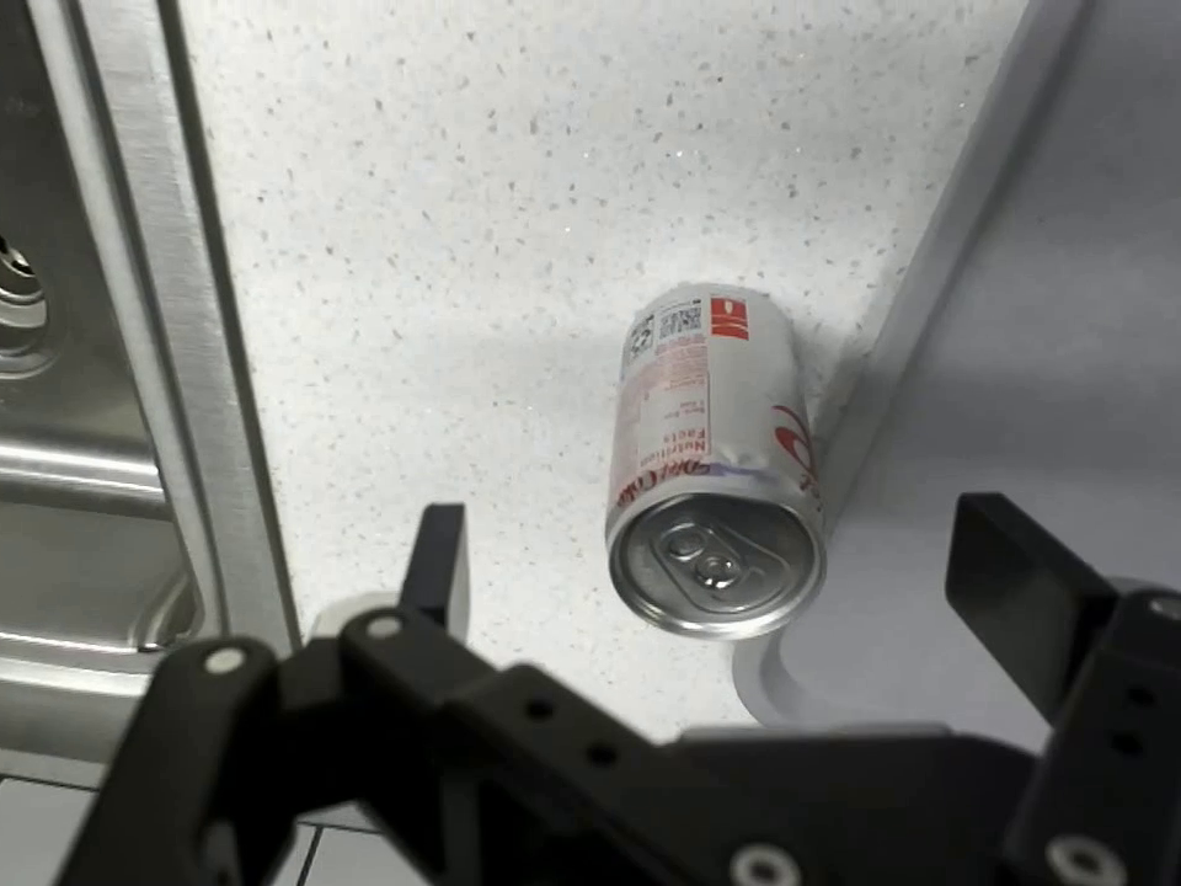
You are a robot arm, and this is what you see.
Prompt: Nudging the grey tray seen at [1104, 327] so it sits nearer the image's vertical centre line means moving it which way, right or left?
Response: left

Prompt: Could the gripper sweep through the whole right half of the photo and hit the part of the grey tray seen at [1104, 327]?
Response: yes

